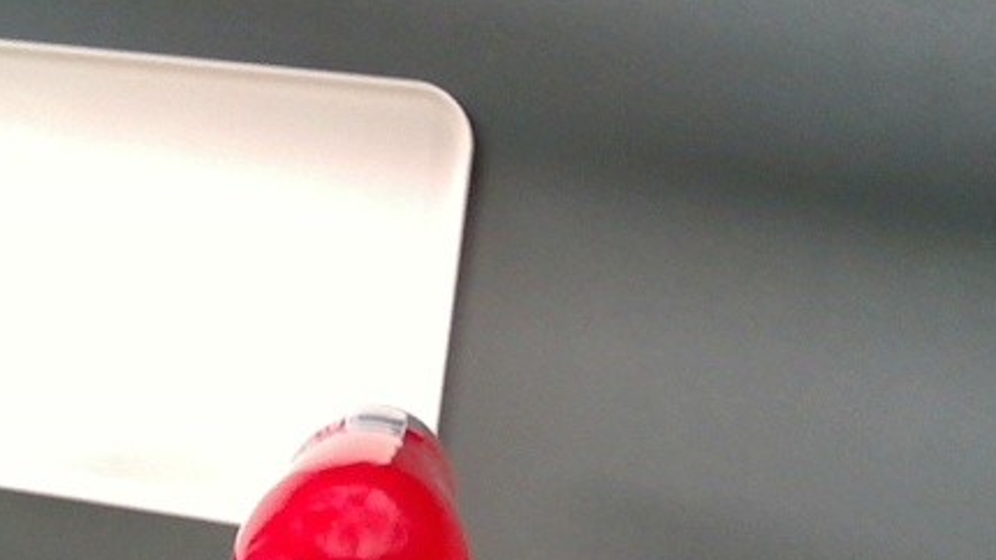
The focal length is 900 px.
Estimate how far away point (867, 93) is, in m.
0.484
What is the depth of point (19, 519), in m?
0.533
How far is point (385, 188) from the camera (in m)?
0.507
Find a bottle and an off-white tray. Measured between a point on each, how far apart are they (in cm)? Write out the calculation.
Bottle: pixel (355, 544), depth ≈ 15.4 cm
Off-white tray: pixel (123, 269), depth ≈ 52.3 cm
Gap in the image plane ≈ 16.6 cm
Depth gap = 52.3 - 15.4 = 36.9 cm
Straight-line distance = √(gap in the image plane² + depth gap²) = √(16.6² + 36.9²) = 40.5 cm
